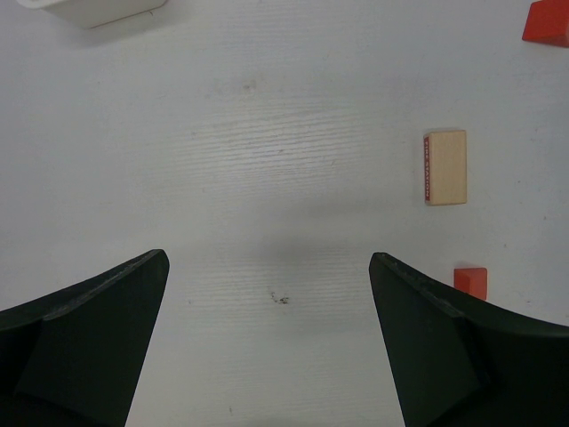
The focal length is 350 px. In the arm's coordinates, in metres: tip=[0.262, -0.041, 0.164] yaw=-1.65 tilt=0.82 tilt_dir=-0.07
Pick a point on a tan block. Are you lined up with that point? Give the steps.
Tan block: at (445, 147)
Spot straight below the gripper: (278, 227)
Offset right in the image ≈ 0.134 m
Offset up in the image ≈ 0.066 m
Image right, in the arm's axes = (cos(yaw), sin(yaw)) = (cos(-1.65), sin(-1.65)) = (-0.079, -0.997)
Image up, in the arm's axes = (-sin(yaw), cos(yaw)) = (0.997, -0.079)
Move = offset right × image right + offset up × image up = 0.134 × (-0.079, -0.997) + 0.066 × (0.997, -0.079) = (0.055, -0.139) m
Target = tip + move = (0.262, -0.041) + (0.055, -0.139) = (0.317, -0.180) m
Length of the move = √(0.055² + (-0.139)²) = 0.149 m
Lined up (within 0.02 m)? 0.149 ≥ 0.02, so no
